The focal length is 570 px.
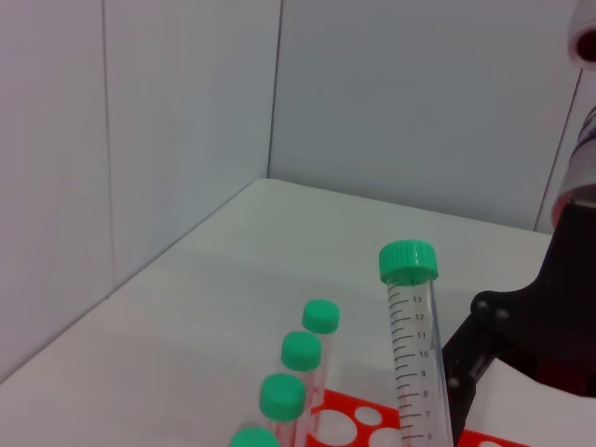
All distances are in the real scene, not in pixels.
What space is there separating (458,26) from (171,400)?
535 mm

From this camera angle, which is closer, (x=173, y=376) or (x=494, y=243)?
(x=173, y=376)

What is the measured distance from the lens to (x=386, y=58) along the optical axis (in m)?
0.71

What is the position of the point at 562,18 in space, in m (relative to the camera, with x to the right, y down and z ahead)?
(0.304, -0.234, 0.644)

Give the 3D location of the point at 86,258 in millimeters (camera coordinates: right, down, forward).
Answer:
(-163, 26, 454)

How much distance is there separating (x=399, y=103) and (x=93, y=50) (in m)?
0.43

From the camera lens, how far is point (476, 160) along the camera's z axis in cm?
72.8

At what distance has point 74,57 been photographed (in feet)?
1.27

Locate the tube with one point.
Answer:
(414, 354)

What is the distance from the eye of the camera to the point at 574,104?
0.67 m

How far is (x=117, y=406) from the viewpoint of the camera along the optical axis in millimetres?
385

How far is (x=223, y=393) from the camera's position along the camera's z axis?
16.05 inches

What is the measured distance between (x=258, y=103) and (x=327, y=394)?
18.24 inches

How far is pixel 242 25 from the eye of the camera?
62.7 cm

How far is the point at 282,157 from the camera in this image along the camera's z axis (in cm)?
80.2

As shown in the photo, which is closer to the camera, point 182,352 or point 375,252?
point 182,352

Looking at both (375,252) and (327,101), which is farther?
(327,101)

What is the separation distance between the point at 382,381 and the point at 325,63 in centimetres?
44.6
